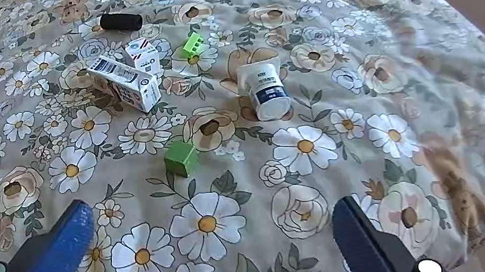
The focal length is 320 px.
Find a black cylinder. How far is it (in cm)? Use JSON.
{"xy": [121, 22], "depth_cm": 59.7}
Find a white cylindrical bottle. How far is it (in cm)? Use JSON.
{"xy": [265, 85], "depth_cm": 41.3}
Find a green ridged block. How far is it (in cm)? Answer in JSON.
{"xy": [194, 44], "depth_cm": 54.3}
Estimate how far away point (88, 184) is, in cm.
40.0
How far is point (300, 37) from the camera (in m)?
0.539
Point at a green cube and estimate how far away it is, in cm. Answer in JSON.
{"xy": [182, 159], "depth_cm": 38.2}
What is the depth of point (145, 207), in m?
0.373
